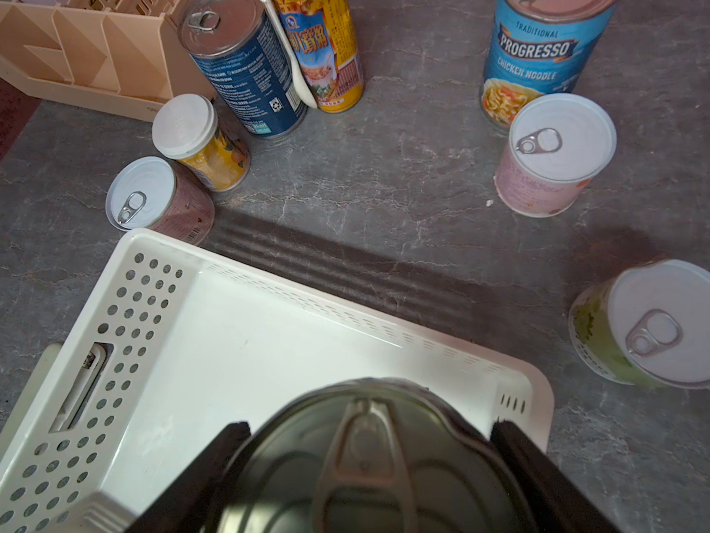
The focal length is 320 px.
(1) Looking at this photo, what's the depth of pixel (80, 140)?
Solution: 45.1 centimeters
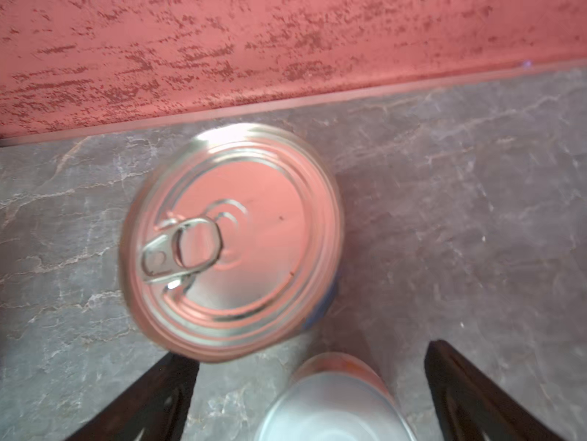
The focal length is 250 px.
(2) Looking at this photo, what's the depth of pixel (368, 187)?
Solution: 20.8 centimeters
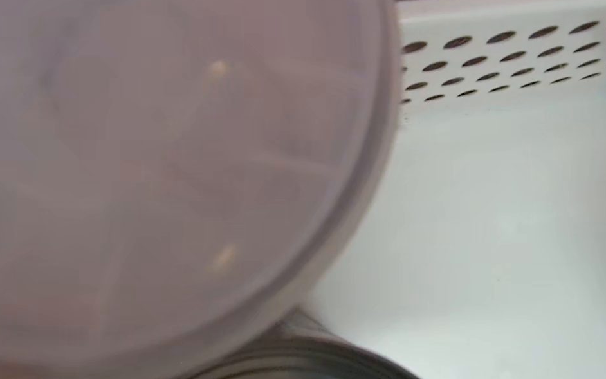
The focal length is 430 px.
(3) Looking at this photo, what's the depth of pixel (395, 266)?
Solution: 19.5 centimeters
